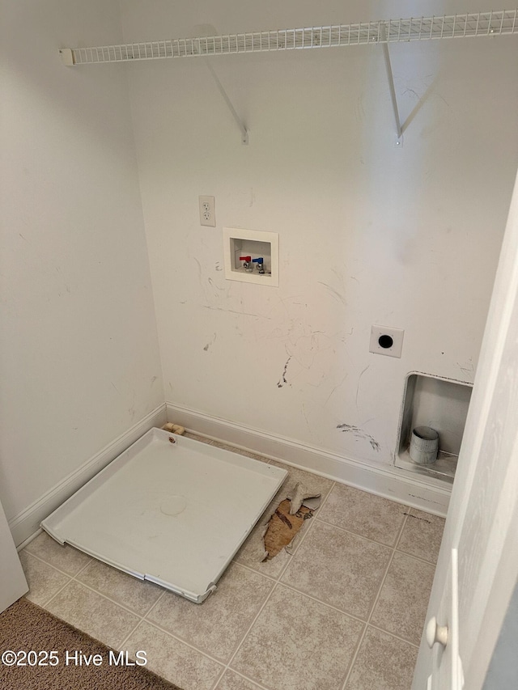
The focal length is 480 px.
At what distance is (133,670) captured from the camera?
140 cm

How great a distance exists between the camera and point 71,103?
168cm

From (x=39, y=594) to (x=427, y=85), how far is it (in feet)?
6.76

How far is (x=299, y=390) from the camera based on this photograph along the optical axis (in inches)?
81.1

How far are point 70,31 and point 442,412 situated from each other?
76.4 inches

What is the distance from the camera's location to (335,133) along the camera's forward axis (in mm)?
1572

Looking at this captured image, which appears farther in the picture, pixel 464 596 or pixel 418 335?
pixel 418 335

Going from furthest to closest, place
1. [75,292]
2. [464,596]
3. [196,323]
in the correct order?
[196,323]
[75,292]
[464,596]

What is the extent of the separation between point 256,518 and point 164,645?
54 cm

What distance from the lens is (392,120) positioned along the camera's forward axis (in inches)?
58.1

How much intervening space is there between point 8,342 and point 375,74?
58.2 inches

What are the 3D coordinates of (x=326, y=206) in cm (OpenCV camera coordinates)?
(24, -49, 168)

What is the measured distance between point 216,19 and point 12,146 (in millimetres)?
797

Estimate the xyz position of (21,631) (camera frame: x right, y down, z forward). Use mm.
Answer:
(-755, 910, 1511)

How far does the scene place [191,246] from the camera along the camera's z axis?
203 cm

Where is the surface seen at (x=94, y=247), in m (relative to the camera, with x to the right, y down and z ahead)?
(-0.65, -0.38, 1.88)

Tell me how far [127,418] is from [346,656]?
1.34 m

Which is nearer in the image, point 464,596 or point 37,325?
point 464,596

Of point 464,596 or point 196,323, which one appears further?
point 196,323

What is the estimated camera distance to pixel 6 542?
1.54 metres

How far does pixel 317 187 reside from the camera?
5.48 feet

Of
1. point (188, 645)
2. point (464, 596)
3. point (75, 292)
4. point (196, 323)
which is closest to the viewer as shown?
point (464, 596)

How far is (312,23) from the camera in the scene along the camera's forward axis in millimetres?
1472
